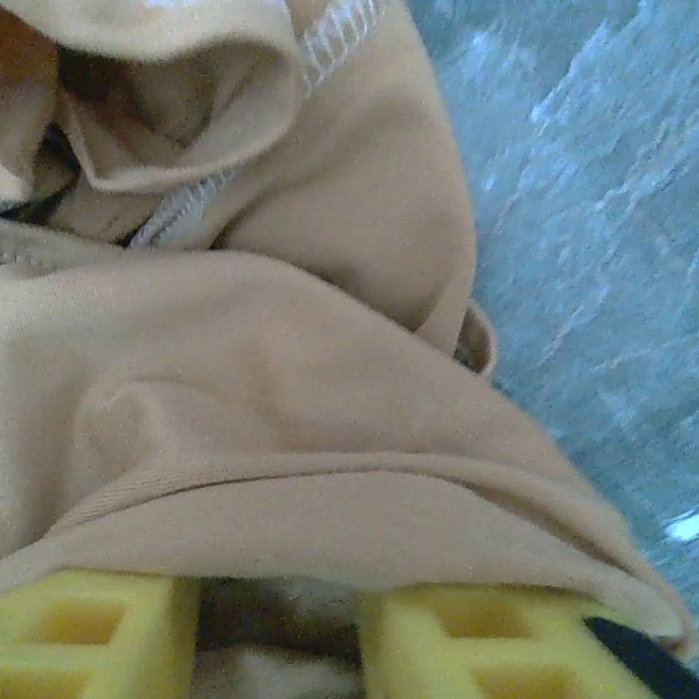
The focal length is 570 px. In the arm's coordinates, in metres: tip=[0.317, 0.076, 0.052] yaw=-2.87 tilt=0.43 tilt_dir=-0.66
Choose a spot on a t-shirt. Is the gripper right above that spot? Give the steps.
T-shirt: at (241, 408)
Going straight down, the gripper lands at: (277, 558)
Offset right in the picture ≈ -0.005 m
Offset up in the picture ≈ 0.025 m
Picture right, in the arm's axes = (cos(yaw), sin(yaw)) = (cos(-2.87), sin(-2.87)) = (-0.963, -0.268)
Picture up, in the arm's axes = (-sin(yaw), cos(yaw)) = (0.268, -0.963)
Move = offset right × picture right + offset up × picture up = -0.005 × (-0.963, -0.268) + 0.025 × (0.268, -0.963) = (0.012, -0.023) m
New position = tip + move = (0.317, 0.076) + (0.012, -0.023) = (0.329, 0.053) m
Distance to move = √(0.012² + (-0.023)²) = 0.026 m
Lined up (within 0.02 m)? 0.026 ≥ 0.02, so no
